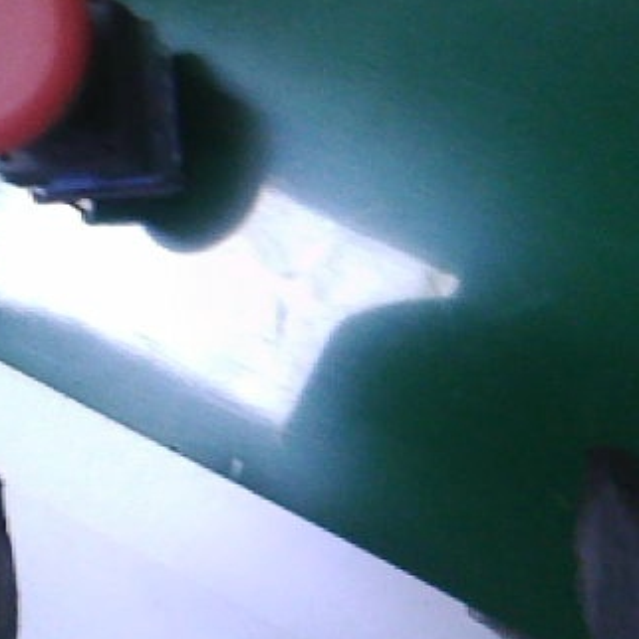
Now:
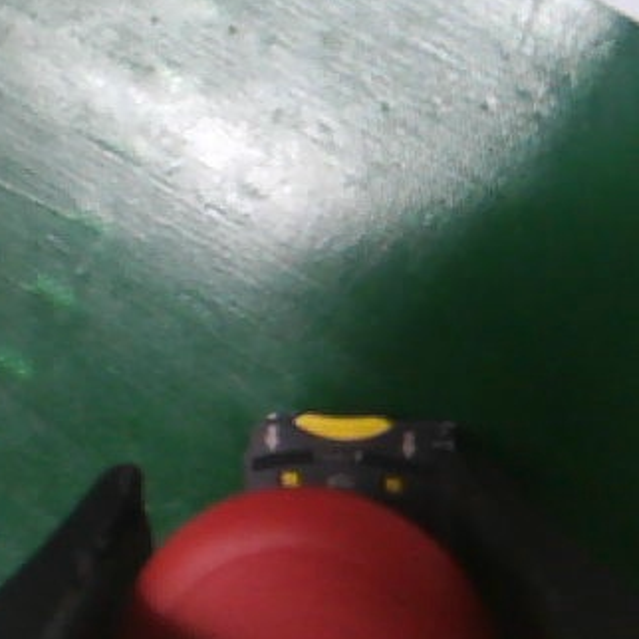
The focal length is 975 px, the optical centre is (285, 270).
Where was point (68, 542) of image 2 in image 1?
on the gripper
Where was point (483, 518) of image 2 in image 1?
on the gripper
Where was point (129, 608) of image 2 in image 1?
on the gripper
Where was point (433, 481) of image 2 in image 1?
on the gripper
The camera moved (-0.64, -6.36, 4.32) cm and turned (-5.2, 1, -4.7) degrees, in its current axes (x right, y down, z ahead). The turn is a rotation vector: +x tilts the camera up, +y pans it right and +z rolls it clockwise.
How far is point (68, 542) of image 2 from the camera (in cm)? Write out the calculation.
Same point in image 1: it moves with the camera, so can't triangulate
Estimated depth: about 9.3 cm
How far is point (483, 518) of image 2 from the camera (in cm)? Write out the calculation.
Same point in image 1: it moves with the camera, so can't triangulate
Estimated depth: about 9.6 cm
